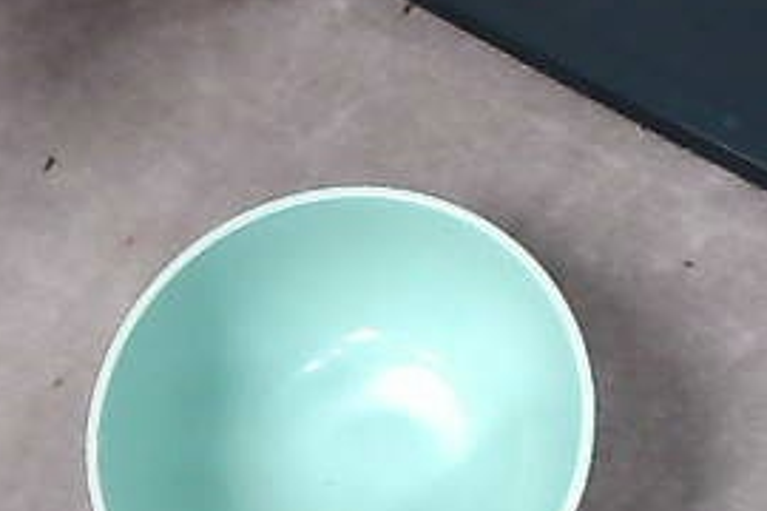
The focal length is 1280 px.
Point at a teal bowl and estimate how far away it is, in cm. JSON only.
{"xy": [342, 410], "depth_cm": 35.0}
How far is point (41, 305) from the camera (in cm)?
39.8
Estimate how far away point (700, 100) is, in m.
0.347
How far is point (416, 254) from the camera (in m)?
0.323
